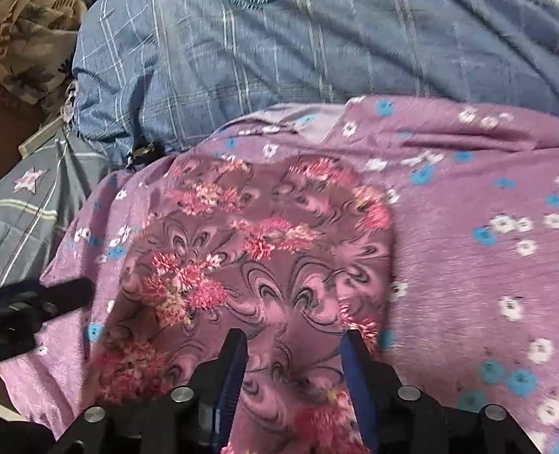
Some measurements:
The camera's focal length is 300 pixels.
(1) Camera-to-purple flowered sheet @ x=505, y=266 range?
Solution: 0.191 m
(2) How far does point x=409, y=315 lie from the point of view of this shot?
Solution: 0.188 m
